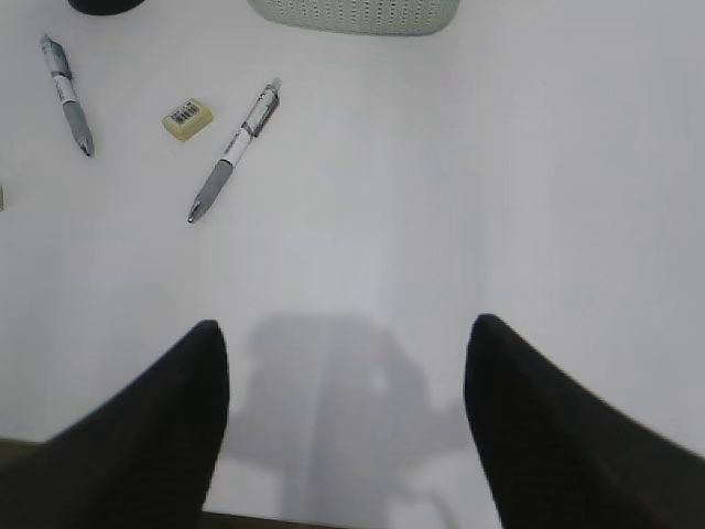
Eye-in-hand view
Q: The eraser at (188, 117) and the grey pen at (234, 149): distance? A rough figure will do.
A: 5 centimetres
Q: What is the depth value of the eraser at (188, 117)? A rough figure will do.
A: 41 centimetres
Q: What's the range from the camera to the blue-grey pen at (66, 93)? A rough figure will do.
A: 43 centimetres
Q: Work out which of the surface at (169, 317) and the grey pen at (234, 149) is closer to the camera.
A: the surface at (169, 317)
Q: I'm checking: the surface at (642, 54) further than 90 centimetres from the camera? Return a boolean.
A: false
